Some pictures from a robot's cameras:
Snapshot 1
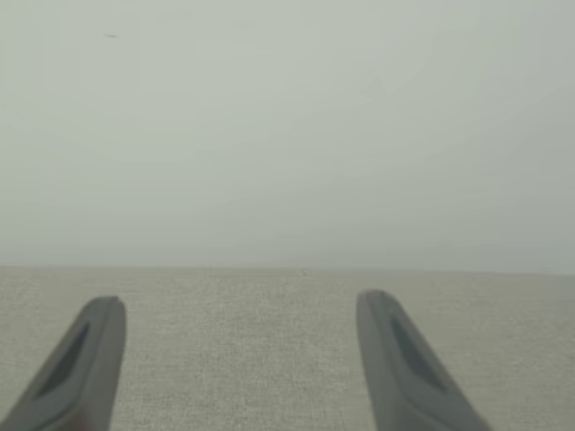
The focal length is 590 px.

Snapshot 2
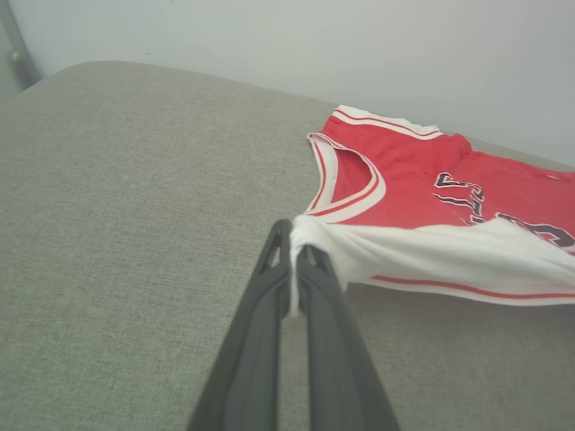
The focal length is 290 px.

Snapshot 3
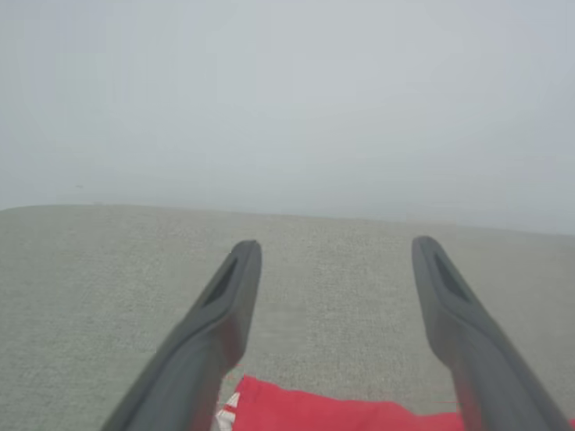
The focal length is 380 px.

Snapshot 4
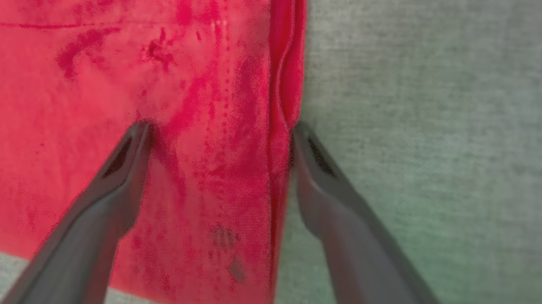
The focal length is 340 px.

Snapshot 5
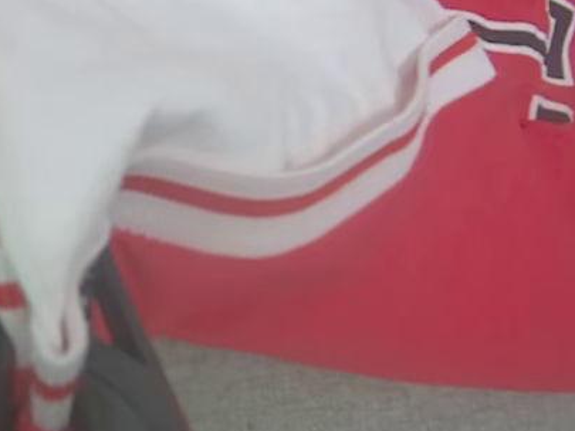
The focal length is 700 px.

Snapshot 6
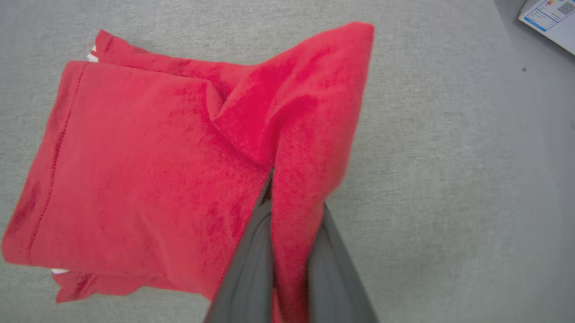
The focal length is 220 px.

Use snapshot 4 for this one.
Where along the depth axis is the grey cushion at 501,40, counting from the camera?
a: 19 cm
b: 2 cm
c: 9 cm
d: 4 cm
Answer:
c
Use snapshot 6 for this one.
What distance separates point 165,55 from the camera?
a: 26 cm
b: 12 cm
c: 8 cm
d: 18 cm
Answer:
d
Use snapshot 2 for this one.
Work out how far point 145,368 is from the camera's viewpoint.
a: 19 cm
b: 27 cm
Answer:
a
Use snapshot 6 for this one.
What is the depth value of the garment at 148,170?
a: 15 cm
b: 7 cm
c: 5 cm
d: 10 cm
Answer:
a
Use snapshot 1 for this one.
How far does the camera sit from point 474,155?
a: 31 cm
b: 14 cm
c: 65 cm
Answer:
c
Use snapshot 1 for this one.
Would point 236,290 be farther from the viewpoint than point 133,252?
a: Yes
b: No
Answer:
b
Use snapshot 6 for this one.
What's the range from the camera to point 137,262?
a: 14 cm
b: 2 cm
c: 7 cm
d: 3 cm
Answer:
a
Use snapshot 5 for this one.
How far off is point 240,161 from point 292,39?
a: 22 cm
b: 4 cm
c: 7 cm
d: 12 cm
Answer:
b
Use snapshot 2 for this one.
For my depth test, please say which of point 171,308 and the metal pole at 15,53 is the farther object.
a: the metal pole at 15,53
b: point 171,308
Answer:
a
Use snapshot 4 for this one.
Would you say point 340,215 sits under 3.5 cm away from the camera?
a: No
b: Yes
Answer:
a
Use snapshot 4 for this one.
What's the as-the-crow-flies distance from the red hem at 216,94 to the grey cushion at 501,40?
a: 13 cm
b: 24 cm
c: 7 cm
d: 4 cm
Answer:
c
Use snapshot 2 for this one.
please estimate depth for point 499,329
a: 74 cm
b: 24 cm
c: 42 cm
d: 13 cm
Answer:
b
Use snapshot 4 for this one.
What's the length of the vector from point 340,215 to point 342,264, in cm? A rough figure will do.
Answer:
1 cm.
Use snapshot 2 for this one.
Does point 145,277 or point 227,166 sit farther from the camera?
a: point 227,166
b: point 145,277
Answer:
a
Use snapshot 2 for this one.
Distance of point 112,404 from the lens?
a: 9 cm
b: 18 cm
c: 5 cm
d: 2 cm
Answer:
b
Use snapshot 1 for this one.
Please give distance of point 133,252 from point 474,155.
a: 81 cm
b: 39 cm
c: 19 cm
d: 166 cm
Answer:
b
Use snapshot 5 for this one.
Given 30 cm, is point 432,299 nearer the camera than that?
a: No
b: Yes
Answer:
b
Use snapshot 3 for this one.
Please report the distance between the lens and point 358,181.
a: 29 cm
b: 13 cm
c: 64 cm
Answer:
c
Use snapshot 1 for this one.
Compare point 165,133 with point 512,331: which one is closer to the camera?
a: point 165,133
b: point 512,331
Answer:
b
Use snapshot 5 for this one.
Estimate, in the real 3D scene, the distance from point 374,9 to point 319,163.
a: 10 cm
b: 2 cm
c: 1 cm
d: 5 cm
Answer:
d
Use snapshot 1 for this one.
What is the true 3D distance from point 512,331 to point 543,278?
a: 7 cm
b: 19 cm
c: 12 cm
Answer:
c
